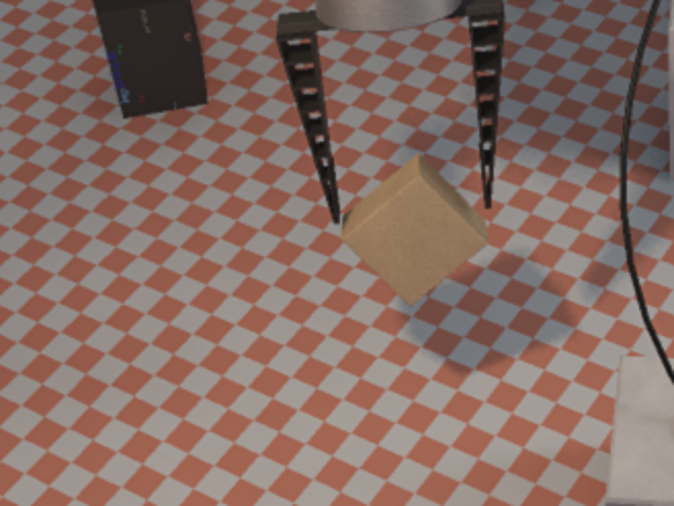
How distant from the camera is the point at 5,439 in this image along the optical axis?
117.8cm

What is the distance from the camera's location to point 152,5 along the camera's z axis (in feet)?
4.345

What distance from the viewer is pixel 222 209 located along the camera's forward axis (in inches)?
51.43

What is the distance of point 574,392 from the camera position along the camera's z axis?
3.748 ft

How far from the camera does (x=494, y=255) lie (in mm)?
1238

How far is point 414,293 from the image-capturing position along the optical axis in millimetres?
1079

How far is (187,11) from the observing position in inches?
52.44
